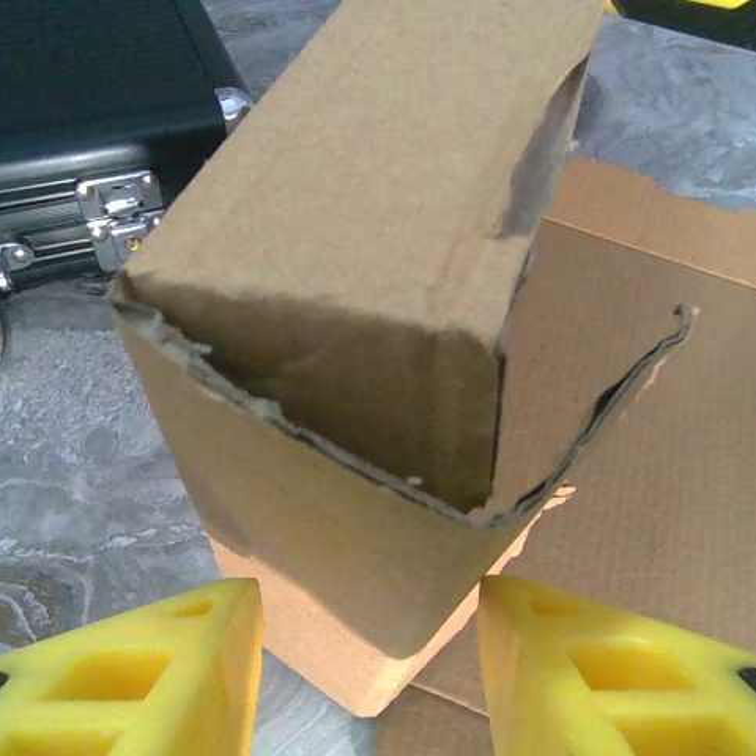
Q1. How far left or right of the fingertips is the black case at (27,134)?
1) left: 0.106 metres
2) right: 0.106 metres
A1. 1

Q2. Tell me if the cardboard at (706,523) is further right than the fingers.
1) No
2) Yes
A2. 2

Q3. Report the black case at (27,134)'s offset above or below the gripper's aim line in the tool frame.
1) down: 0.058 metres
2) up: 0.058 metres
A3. 2

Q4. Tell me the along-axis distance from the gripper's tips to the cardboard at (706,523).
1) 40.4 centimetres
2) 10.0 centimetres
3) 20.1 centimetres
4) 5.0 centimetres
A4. 2

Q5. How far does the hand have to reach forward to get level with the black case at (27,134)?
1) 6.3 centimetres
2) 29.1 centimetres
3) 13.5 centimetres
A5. 3

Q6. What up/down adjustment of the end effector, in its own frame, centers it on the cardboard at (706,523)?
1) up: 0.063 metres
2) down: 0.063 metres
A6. 2

